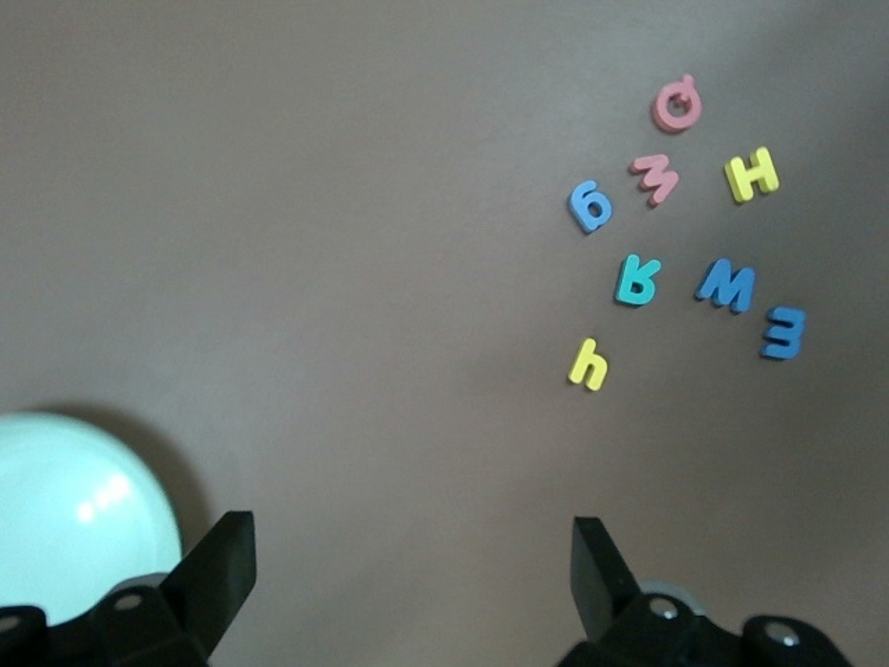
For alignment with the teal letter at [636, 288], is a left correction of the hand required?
No
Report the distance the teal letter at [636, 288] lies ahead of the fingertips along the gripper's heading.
238 mm more.
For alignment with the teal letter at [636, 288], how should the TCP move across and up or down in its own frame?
It's 148 mm to the right and 79 mm up.
